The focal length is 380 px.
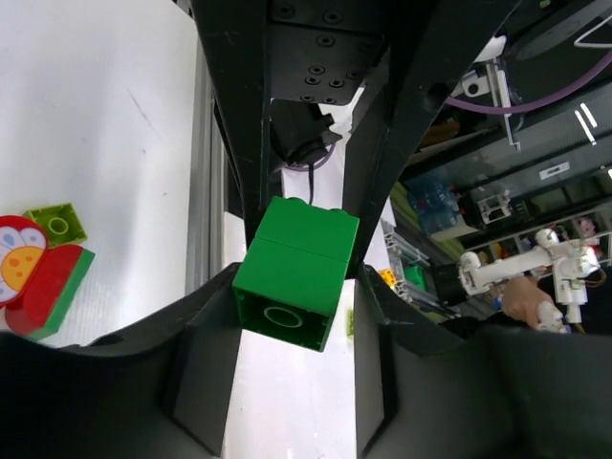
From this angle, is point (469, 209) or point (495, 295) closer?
point (495, 295)

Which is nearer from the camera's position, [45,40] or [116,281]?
[116,281]

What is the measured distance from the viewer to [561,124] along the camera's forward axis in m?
3.838

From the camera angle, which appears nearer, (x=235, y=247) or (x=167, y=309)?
(x=167, y=309)

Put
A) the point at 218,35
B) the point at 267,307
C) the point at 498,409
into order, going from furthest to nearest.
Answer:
the point at 267,307 > the point at 218,35 > the point at 498,409

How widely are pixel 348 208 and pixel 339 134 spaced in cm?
31.9

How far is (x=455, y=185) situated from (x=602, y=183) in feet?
5.080

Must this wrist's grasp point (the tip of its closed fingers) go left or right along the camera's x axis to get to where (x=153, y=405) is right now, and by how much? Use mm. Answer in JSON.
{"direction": "left", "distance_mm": 20}

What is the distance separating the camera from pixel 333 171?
0.783m

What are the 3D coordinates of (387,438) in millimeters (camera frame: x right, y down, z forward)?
(15, 38, 69)

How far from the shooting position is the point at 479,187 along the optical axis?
4.387 metres

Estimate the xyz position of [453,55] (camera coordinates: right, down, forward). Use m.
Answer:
(0.040, -0.048, 0.102)

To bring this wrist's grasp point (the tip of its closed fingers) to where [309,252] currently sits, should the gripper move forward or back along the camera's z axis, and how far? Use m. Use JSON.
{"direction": "back", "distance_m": 0.029}

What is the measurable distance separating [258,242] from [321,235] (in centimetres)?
2.1

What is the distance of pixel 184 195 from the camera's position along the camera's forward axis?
423 mm

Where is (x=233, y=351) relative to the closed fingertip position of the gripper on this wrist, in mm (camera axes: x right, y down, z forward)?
(-17, 21, -30)

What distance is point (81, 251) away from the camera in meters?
0.275

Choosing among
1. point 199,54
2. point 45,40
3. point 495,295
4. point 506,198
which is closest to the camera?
point 45,40

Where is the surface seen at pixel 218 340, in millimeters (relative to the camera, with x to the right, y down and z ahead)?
(-23, 29, 100)

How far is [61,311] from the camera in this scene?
25.0 cm

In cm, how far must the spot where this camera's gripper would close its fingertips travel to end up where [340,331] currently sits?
46.5

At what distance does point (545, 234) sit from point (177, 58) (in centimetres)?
96.3

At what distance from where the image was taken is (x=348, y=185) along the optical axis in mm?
156

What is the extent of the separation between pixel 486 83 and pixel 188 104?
65.7 cm

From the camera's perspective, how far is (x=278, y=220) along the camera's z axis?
0.127m

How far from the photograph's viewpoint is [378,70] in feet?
0.442

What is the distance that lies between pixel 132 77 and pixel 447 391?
476mm
